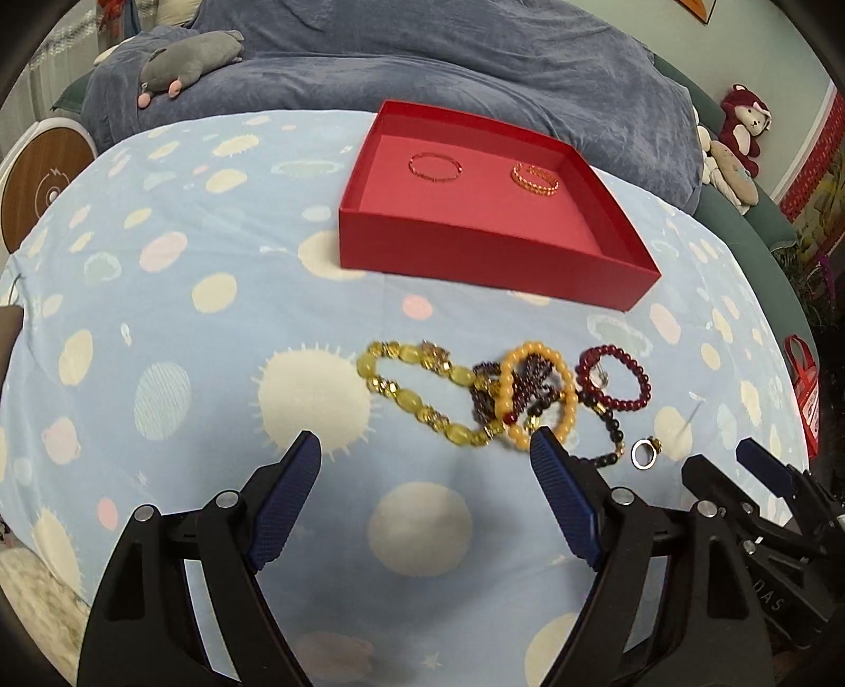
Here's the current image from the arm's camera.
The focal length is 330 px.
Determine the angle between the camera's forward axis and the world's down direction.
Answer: about 33°
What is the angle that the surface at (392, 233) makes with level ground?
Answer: about 89°
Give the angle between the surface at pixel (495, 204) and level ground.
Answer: about 0°
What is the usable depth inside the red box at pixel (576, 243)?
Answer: about 4.8cm
